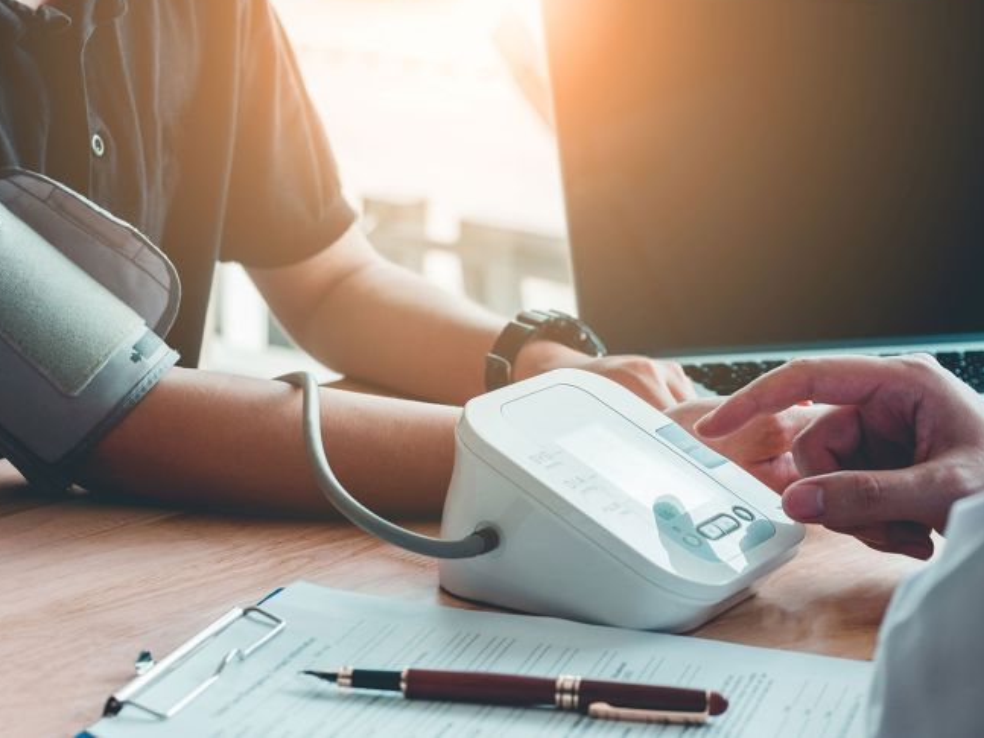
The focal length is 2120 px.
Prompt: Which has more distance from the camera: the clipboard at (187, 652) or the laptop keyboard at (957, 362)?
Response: The laptop keyboard

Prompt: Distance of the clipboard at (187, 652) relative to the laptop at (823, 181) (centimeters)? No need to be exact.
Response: 55 cm

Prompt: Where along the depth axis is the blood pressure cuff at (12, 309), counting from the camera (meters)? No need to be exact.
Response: 0.88 m

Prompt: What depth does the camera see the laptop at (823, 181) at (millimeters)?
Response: 1166 mm

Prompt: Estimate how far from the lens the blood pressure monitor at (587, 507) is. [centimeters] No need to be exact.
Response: 77 cm

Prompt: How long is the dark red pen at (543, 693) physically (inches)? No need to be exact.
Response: 6 in

